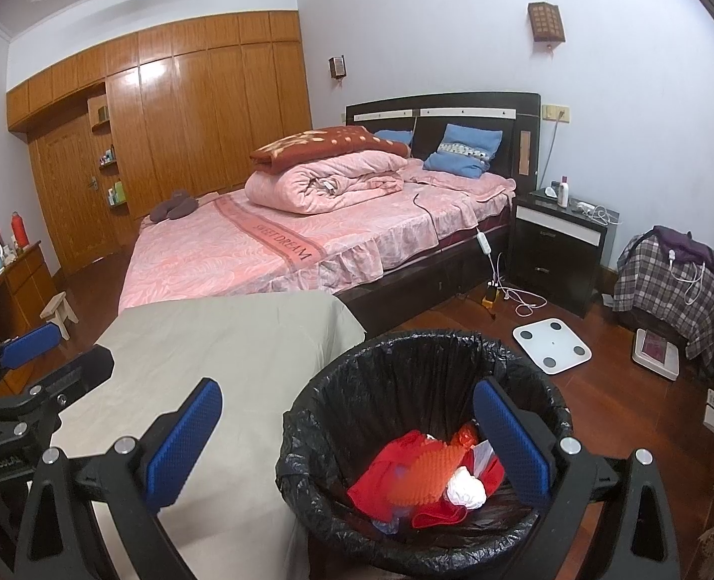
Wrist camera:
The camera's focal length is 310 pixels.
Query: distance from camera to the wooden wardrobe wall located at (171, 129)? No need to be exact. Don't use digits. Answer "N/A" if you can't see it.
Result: two hundred forty-five centimetres
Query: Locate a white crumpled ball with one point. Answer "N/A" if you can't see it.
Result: (464, 489)
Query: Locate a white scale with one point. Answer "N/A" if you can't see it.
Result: (550, 344)
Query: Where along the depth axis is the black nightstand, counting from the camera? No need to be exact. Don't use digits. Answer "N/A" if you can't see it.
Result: one hundred nineteen centimetres
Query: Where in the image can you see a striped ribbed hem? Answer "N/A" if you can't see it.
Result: N/A
